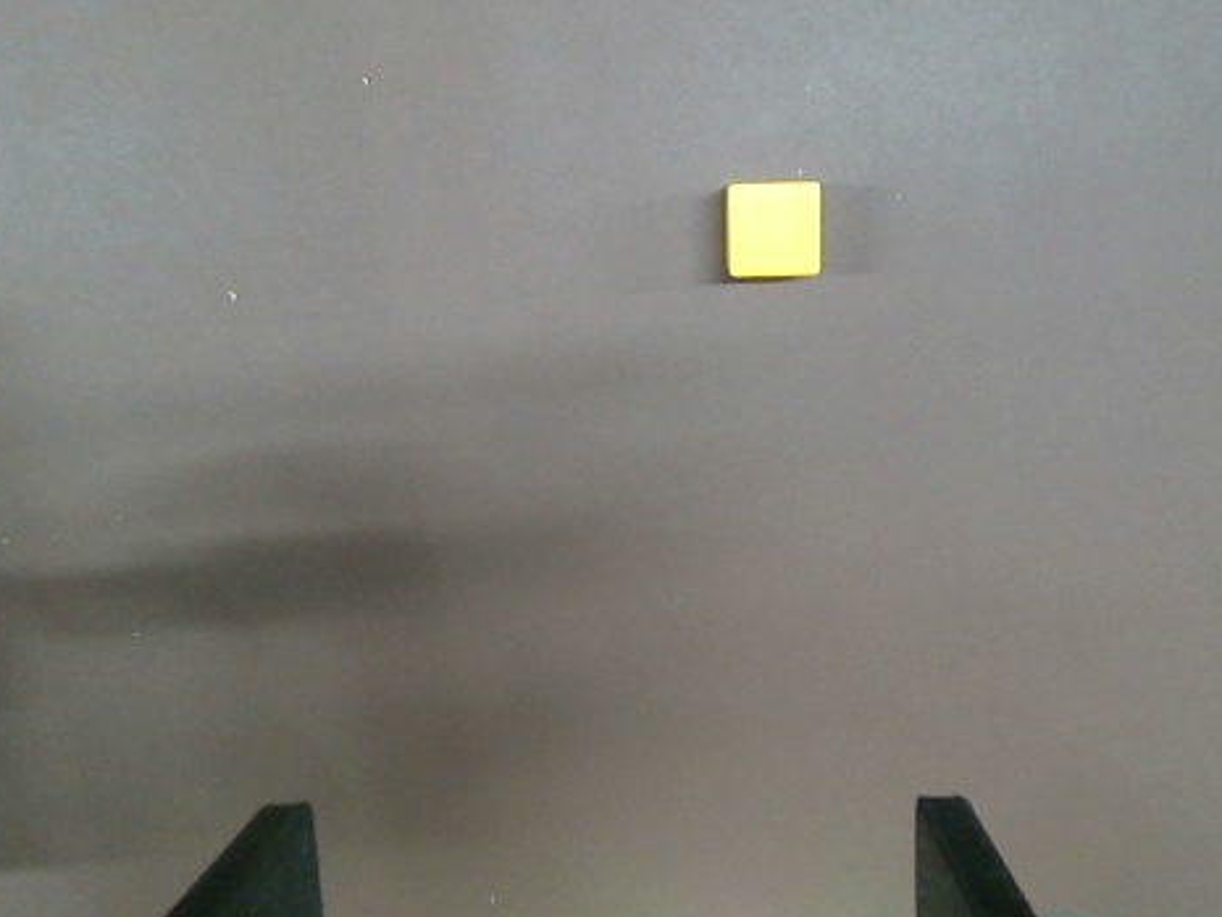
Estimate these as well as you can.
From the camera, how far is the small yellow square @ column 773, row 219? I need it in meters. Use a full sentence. The small yellow square @ column 773, row 219 is at a depth of 0.576 meters.
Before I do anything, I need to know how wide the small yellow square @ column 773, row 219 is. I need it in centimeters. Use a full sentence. Side to side, the width of the small yellow square @ column 773, row 219 is about 5.3 centimeters.
